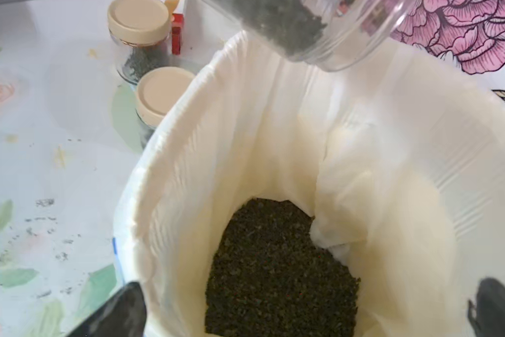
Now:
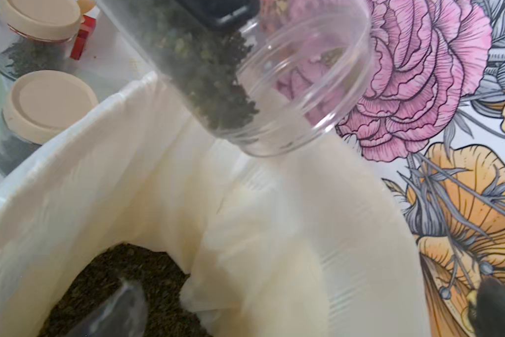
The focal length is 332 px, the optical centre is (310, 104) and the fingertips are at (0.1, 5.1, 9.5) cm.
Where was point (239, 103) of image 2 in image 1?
[305, 21]
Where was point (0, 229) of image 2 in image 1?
[149, 194]
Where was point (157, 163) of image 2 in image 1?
[260, 122]
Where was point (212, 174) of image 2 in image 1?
[311, 123]
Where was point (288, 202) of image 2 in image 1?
[390, 133]
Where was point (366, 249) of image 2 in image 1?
[483, 164]
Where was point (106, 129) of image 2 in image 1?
[206, 100]
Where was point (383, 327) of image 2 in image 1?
out of view
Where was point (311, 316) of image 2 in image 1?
[436, 238]
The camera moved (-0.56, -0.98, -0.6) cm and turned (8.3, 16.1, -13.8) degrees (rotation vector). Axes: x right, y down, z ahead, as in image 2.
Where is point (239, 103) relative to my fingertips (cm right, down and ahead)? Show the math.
Match in image 1: (305, 21)
Lens distortion: small, but non-square pixels can throw off triangulation
Depth by eye ≈ 10.9 cm
Right of the camera = (x - centre x) * depth / focal length = (239 - 310) * 10.9 / 332 = -2.3 cm
Down from the camera = (y - centre y) * depth / focal length = (103 - 104) * 10.9 / 332 = 0.0 cm
From the fingertips = (right, down, depth) - fingertips = (-2.3, 0.0, 10.9) - (0.1, 5.1, 9.5) = (-2.4, -5.1, 1.4) cm
Between the fingers? no
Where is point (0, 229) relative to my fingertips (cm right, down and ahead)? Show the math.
Match in image 1: (149, 194)
Lens distortion: small, but non-square pixels can throw off triangulation
Depth by eye ≈ 12.6 cm
Right of the camera ≈ -11.8 cm
Down from the camera ≈ 4.4 cm
From the fingertips = (right, down, depth) - fingertips = (-11.8, 4.4, 12.6) - (0.1, 5.1, 9.5) = (-11.9, -0.7, 3.1) cm
Between the fingers? no
